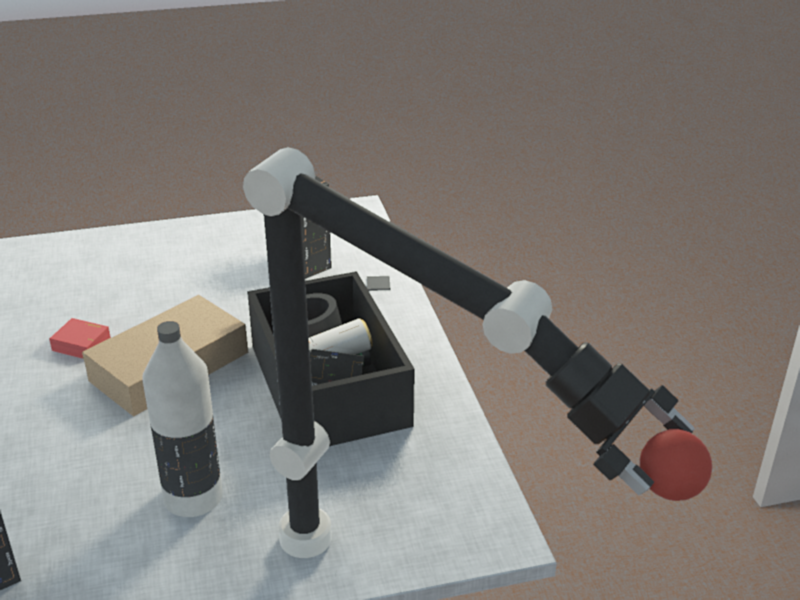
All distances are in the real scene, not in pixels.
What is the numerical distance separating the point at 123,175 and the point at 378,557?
117.70 inches

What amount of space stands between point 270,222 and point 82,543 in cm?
61.3

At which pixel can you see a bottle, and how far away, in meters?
(182, 425), 1.424 meters

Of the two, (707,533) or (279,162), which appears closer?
(279,162)

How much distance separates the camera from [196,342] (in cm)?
176.9

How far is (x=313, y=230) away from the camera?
2.005 m

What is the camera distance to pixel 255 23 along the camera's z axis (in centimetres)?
558.0

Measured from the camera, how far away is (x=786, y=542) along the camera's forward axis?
2.540m

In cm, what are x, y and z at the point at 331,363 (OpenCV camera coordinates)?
(-10.9, 10.1, 164.8)

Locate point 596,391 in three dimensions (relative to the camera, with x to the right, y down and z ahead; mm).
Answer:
(204, 95, 1079)

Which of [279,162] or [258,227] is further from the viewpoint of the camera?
[258,227]

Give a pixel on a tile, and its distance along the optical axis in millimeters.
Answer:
[378, 283], 2031 millimeters

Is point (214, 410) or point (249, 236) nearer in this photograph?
point (214, 410)

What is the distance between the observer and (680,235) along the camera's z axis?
3756 mm

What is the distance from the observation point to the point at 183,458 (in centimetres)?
145.7

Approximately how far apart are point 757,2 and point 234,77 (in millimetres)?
3051

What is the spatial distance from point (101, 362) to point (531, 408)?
152.1 cm

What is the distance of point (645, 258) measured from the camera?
362.5cm

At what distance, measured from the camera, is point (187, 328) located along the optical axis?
180.3 cm
